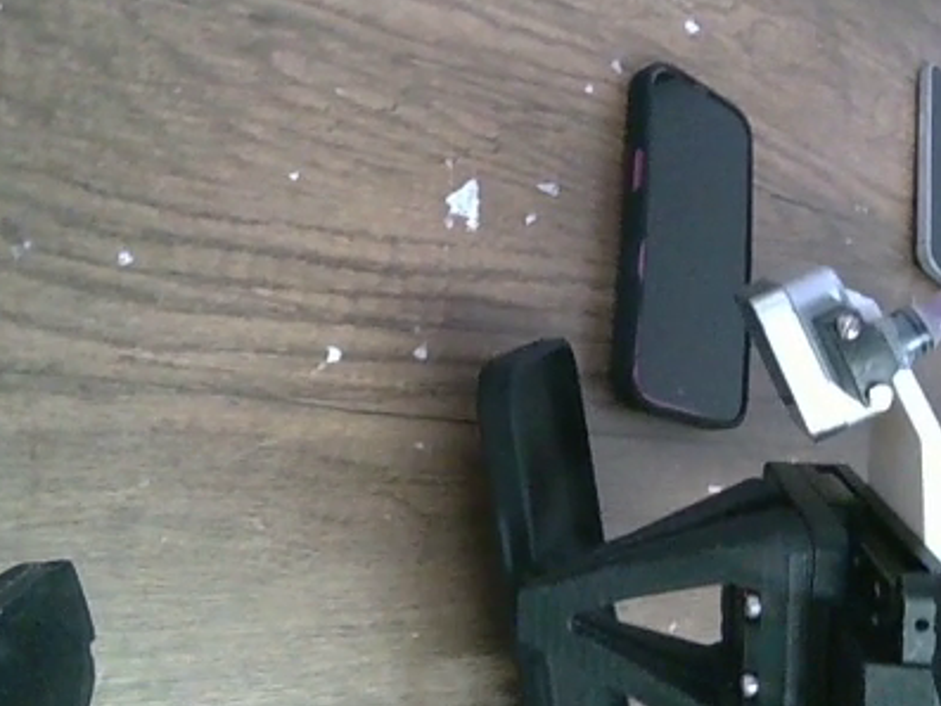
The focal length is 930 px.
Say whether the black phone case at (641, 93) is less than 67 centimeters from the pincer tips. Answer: yes
